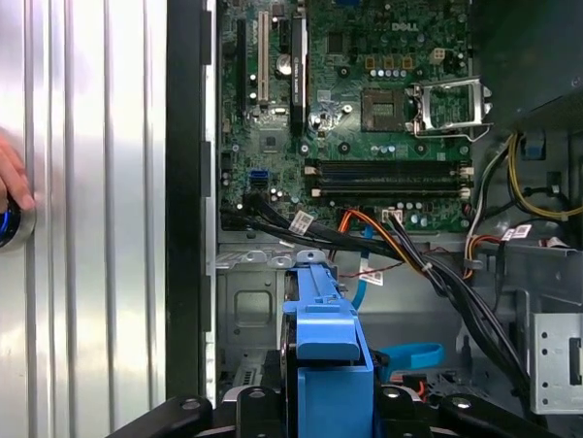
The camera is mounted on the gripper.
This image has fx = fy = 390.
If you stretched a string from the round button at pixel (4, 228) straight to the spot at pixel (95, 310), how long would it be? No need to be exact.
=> 11 centimeters
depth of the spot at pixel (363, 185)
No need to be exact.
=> 36 centimeters
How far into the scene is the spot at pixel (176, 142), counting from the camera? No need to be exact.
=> 22 centimeters
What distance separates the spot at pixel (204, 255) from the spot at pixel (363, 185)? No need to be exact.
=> 19 centimeters
